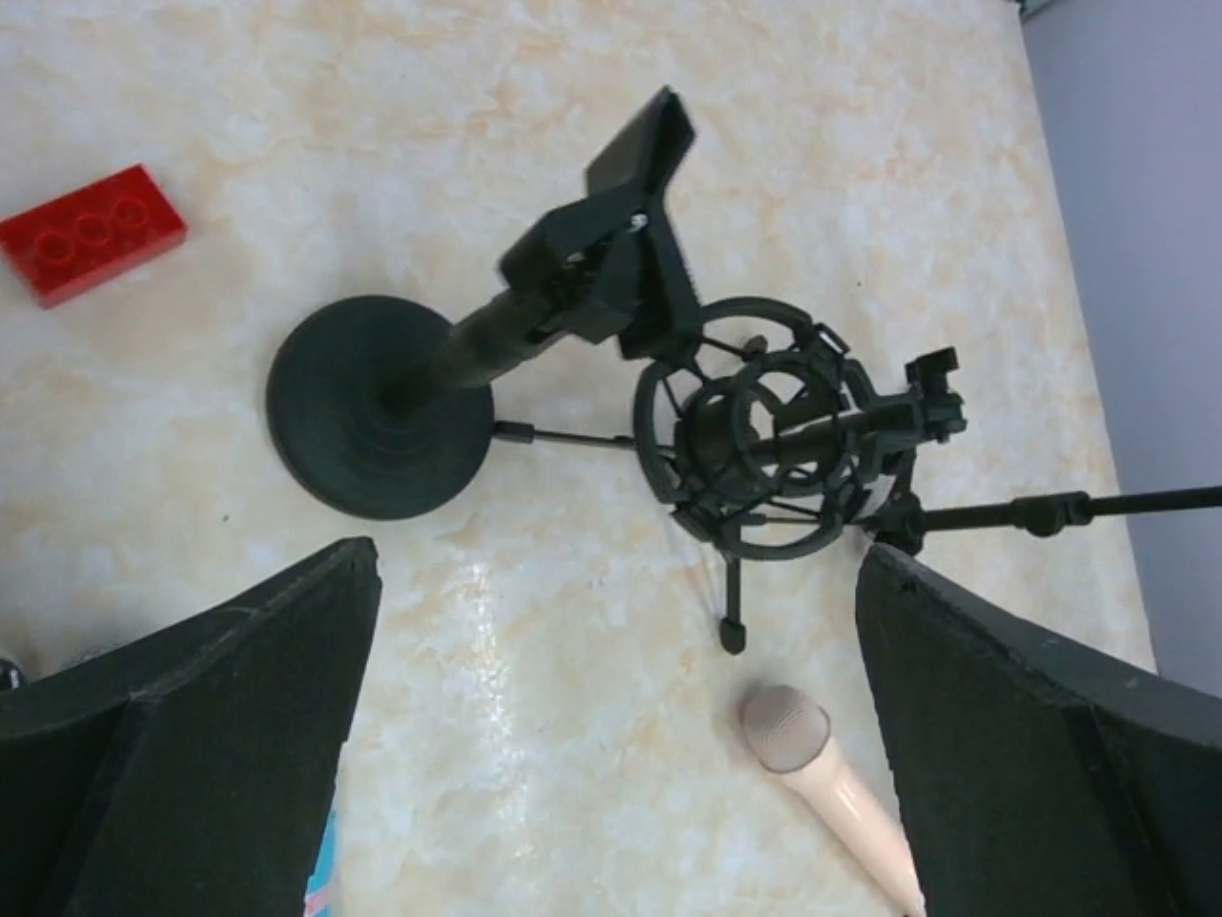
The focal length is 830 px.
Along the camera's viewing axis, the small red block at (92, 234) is 0.33 meters out.
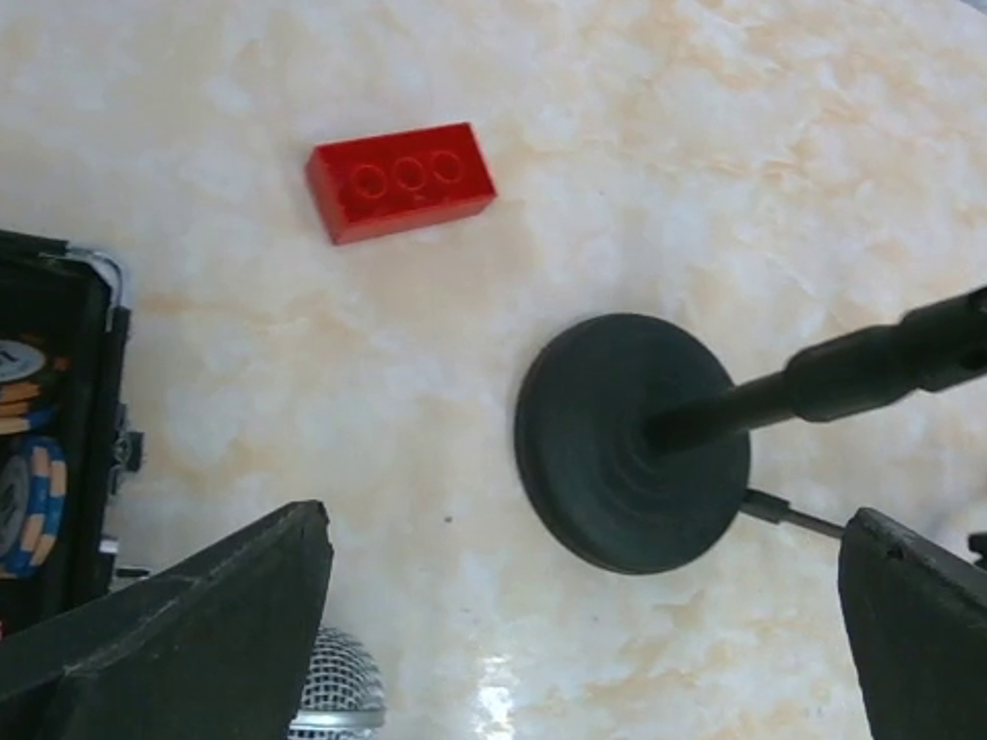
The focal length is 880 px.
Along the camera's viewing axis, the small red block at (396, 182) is 0.32 meters out.
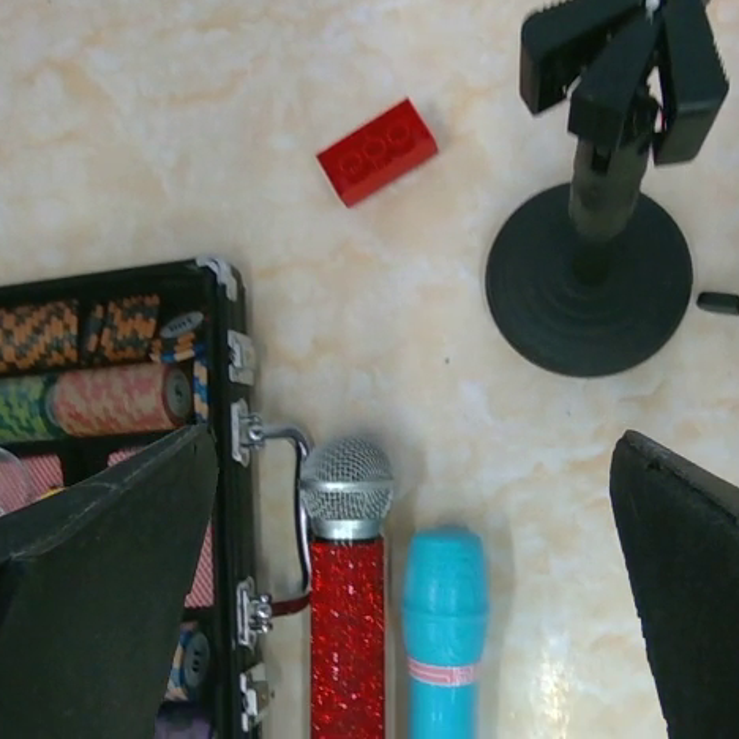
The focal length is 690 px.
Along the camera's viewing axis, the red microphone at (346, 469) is 0.34 meters out.
